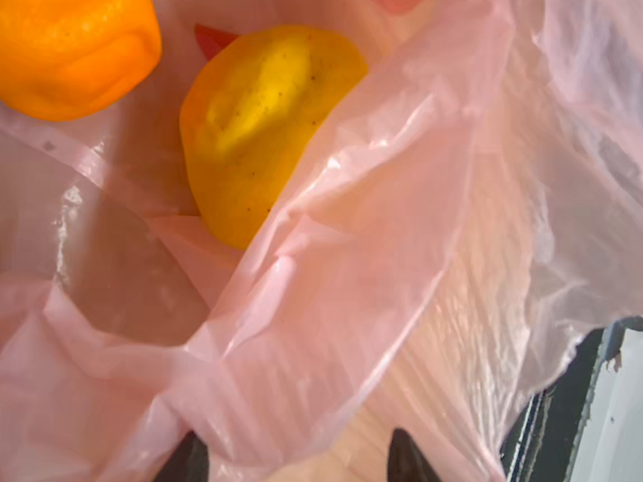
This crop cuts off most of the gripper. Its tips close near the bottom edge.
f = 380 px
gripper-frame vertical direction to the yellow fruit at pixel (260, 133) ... up
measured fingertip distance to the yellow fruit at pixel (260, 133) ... 8 cm
